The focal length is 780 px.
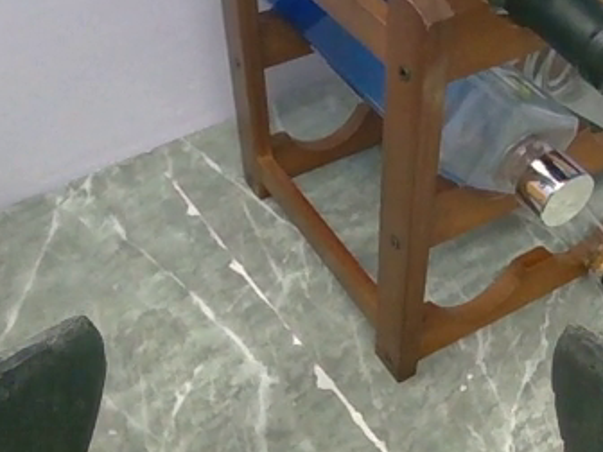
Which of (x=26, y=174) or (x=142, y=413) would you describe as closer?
(x=142, y=413)

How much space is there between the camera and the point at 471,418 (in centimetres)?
48.4

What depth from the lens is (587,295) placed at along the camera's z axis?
1.796ft

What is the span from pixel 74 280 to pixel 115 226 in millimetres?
59

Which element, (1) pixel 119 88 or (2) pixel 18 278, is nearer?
(2) pixel 18 278

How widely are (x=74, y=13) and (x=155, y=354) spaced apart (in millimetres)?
261

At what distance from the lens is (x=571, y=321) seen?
53.3cm

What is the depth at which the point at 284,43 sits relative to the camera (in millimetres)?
554

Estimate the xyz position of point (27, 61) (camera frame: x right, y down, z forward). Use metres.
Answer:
(-0.202, -0.122, 0.593)

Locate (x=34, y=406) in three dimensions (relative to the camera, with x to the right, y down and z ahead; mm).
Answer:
(-40, 27, 120)

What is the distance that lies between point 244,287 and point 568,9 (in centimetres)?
31.8

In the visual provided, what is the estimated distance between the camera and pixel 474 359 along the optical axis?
0.515m

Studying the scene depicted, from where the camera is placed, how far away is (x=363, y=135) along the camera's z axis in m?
0.663

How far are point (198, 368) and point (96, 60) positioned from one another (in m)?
0.262

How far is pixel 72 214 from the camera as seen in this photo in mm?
635

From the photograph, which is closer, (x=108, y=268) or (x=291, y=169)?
(x=108, y=268)

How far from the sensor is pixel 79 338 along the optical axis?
14.0 cm

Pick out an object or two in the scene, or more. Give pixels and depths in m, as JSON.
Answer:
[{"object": "bottle", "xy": [568, 8], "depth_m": 0.333}, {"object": "rack", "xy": [415, 169], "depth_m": 0.378}]
